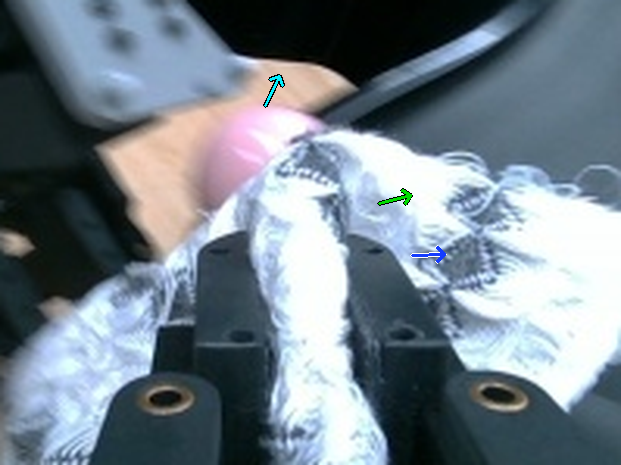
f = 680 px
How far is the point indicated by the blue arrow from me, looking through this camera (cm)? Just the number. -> 11.4
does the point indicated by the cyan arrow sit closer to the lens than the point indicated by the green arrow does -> nope
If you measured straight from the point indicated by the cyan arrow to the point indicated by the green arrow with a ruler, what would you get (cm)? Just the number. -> 43.7
